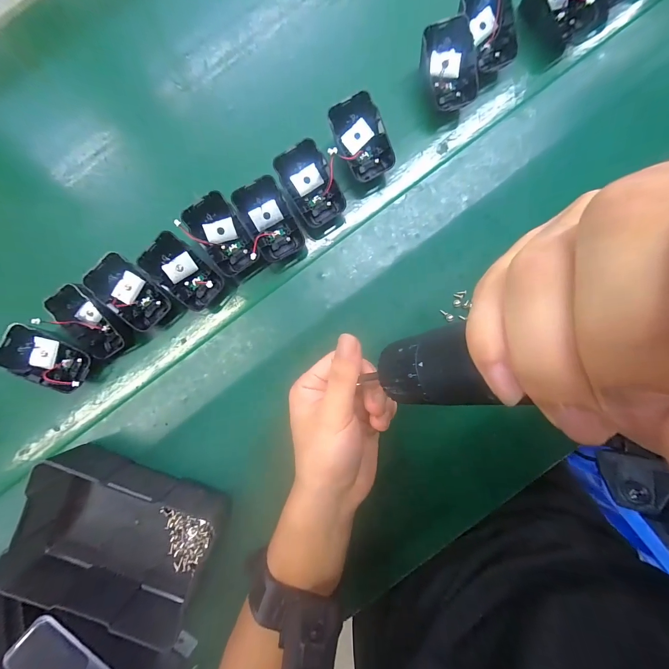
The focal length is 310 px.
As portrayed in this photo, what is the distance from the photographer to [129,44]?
1.298 feet

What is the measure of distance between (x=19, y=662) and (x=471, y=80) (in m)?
0.63

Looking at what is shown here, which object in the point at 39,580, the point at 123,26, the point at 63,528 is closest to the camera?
the point at 39,580

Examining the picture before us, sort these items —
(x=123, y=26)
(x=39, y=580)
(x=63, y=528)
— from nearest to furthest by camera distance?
(x=39, y=580) → (x=63, y=528) → (x=123, y=26)

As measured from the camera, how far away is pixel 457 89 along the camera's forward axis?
30.1 cm

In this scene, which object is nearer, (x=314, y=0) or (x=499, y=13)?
(x=499, y=13)

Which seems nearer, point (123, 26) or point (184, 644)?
point (184, 644)

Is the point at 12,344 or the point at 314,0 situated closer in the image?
the point at 12,344

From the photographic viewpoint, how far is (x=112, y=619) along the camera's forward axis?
0.28 metres

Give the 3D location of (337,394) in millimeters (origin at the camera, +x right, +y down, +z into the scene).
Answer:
(2, 39, 201)

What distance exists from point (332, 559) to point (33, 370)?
0.32m

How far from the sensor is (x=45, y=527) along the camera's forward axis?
0.28 meters

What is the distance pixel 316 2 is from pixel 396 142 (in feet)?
0.54

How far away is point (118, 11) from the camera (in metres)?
0.37

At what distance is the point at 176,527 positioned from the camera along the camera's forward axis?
291 millimetres

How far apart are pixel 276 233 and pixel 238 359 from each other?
0.422 ft

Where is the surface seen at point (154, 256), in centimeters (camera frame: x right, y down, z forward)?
(-16.4, -7.1, 28.4)

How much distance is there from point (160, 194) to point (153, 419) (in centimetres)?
43.6

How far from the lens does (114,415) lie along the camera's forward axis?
0.30 m

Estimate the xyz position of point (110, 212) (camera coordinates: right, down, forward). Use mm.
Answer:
(-391, -213, 544)

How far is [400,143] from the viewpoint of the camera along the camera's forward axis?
1.069 feet

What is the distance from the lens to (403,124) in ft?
1.07

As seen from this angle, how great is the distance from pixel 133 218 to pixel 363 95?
0.48 meters
